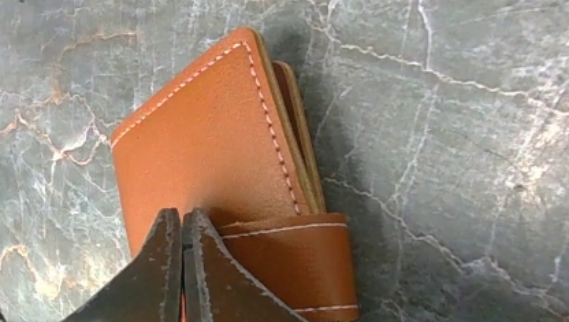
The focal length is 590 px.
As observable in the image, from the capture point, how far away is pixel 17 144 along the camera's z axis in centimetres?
27.2

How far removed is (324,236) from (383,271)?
16 mm

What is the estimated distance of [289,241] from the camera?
12.6 centimetres

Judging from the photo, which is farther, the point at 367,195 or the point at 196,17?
the point at 196,17

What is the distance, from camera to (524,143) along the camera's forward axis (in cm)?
10.9

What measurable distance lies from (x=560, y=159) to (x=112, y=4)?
153 millimetres

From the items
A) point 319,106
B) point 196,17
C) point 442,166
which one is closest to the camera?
point 442,166

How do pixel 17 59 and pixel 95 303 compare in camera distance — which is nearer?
pixel 95 303

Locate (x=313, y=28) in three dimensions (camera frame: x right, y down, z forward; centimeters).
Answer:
(0.6, -3.1, 14.0)

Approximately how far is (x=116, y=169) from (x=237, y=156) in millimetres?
52

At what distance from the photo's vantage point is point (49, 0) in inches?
9.31

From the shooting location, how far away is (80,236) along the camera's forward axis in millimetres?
230

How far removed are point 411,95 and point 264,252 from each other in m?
0.044

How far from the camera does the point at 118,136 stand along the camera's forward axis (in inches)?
6.79

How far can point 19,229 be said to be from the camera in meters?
0.276

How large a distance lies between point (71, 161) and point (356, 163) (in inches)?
5.55

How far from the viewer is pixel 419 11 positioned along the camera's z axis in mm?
121

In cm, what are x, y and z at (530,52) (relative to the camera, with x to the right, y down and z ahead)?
(4.1, -1.8, 10.8)

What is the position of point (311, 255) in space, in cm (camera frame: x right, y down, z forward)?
(0.5, 1.9, 12.5)

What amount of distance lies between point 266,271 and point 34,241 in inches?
6.97

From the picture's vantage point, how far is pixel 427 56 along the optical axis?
121mm

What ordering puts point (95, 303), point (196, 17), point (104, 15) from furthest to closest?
point (104, 15)
point (196, 17)
point (95, 303)

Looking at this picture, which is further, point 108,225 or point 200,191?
point 108,225
